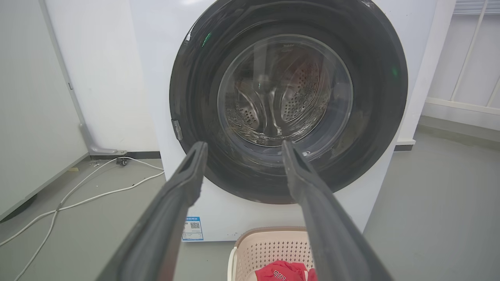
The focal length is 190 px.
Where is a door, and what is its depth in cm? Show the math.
Location: (375, 97)
Endpoints: (169, 102), (405, 102)
Size in the image = 405 - 169 = 236 px
True size ≈ 49.3 cm
Distance from the camera = focal length * true size / size in the image = 190 * 49.3 / 236 = 39.7 cm
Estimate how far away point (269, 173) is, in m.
0.496
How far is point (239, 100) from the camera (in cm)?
48.5
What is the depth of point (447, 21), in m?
0.901
